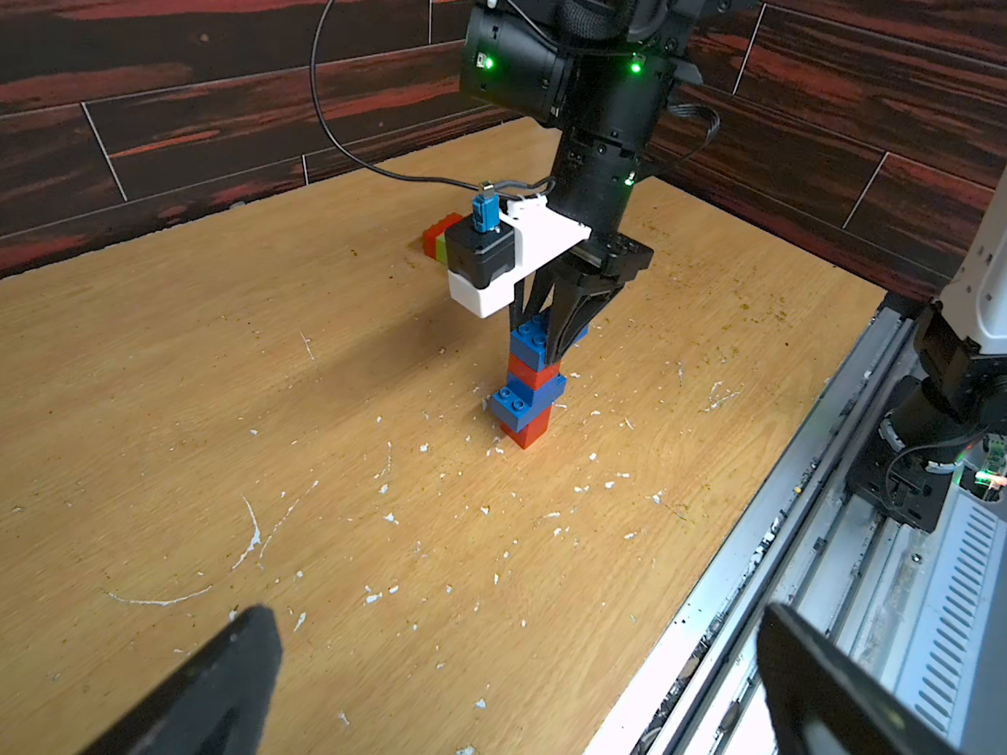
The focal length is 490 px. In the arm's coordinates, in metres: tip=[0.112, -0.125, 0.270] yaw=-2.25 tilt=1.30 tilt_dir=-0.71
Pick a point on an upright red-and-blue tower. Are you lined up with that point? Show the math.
Upright red-and-blue tower: pixel (528, 399)
Where the gripper would land if lowered vertically: below the image
Offset right in the image ≈ 0.037 m
Offset up in the image ≈ 0.233 m
Image right, in the arm's axes = (cos(yaw), sin(yaw)) = (cos(-2.25), sin(-2.25)) = (-0.628, -0.778)
Image up, in the arm's axes = (-sin(yaw), cos(yaw)) = (0.778, -0.628)
Move = offset right · image right + offset up · image up = 0.037 · (-0.628, -0.778) + 0.233 · (0.778, -0.628) = (0.158, -0.175) m
New position = tip + move = (0.112, -0.125) + (0.158, -0.175) = (0.270, -0.300) m
Distance to move = √(0.158² + (-0.175)²) = 0.236 m
Lined up (within 0.02 m)? 0.236 ≥ 0.02, so no
